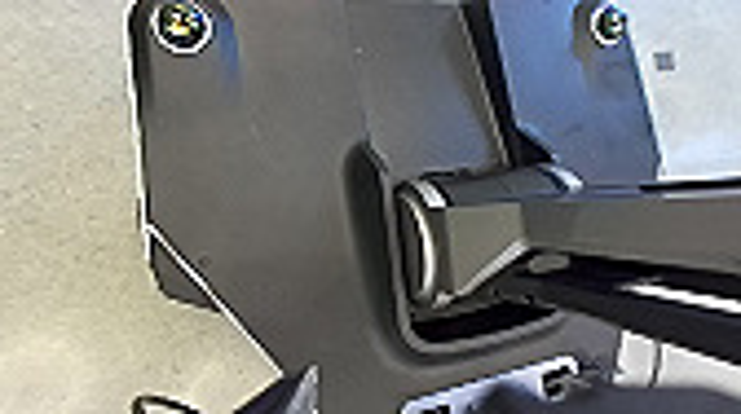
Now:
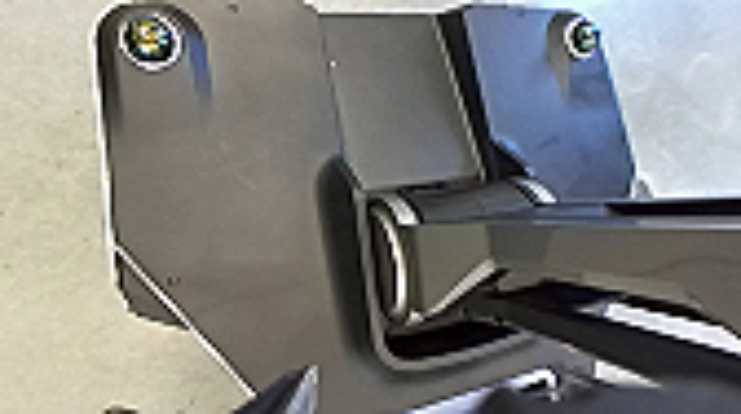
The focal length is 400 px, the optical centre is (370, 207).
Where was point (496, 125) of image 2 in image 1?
[520, 112]
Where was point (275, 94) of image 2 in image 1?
[302, 79]
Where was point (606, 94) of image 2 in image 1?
[632, 81]
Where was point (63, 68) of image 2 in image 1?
[91, 58]
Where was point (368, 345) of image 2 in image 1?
[394, 328]
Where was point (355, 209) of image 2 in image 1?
[381, 191]
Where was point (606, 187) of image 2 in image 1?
[632, 173]
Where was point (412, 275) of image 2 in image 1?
[440, 257]
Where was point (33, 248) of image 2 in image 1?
[61, 235]
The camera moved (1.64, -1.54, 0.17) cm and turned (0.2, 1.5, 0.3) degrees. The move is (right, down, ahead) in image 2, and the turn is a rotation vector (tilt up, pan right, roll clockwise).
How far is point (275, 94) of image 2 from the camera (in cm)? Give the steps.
Match in image 1: (302, 79)
Lens distortion: small
With the camera's turn undone = (302, 79) rotated by (-0.2, -1.5, -0.3) degrees = (291, 80)
Shift in x = 291 - 275 = 16 px
Pixels from centre = 291 - 370 = -79 px
Depth = (focal length · move right - pixels from centre · move ahead) / shift = (400 · 1.64 - (-79) · 0.17) / 16 = (656 - (-13.43)) / 16 = 669.43 / 16 = 41.8 cm
